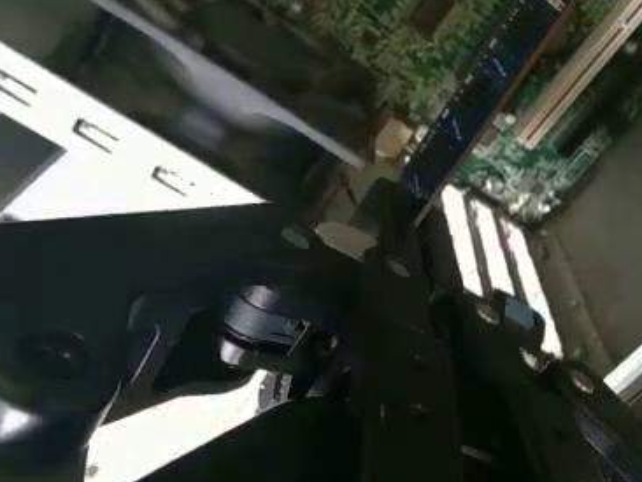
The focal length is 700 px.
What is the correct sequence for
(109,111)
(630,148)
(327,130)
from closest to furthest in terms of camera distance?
(109,111)
(327,130)
(630,148)

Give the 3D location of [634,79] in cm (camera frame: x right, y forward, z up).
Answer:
(14.5, 31.0, 7.5)

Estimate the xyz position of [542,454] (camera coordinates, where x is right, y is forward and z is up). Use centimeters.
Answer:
(2.7, 8.1, -2.6)

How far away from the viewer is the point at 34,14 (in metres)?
0.201

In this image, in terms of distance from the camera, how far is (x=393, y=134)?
31.4 centimetres

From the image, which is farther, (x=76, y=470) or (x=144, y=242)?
(x=144, y=242)

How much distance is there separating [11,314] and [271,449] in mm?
31

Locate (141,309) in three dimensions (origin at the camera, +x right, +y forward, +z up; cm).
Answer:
(-2.2, 8.8, -0.9)

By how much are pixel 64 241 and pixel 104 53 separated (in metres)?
0.117

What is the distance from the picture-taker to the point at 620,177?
0.318 meters

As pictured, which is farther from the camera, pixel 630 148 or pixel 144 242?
pixel 630 148

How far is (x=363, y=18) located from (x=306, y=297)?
237mm

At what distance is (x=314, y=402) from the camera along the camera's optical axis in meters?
0.087

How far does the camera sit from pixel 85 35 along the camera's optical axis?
19.0 centimetres

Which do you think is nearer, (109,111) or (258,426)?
(258,426)

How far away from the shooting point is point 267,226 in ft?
0.374

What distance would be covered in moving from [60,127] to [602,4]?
240mm

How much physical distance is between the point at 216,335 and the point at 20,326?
36 millimetres

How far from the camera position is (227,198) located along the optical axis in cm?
18.9

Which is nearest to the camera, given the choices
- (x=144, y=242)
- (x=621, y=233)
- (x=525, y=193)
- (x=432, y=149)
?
(x=144, y=242)

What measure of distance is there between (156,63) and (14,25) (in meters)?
0.037

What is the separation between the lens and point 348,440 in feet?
0.262

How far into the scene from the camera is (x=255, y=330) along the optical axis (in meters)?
0.107
